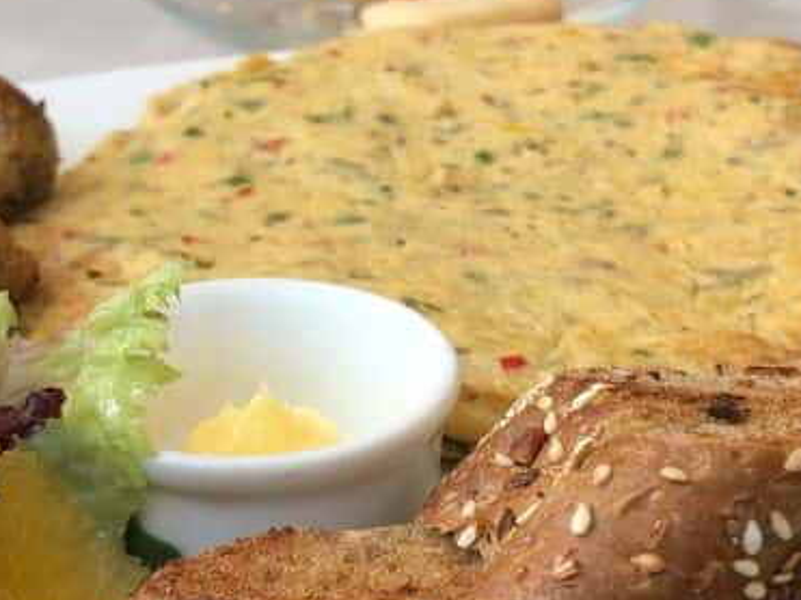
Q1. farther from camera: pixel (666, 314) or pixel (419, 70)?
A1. pixel (419, 70)

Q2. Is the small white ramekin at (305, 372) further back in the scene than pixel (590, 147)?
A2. no

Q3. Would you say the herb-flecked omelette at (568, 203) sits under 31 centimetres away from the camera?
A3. no

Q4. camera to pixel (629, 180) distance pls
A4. ~60.6 centimetres

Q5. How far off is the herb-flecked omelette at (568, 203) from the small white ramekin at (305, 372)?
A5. ~8.6 centimetres

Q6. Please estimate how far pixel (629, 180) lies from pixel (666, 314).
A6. ~5.6 centimetres

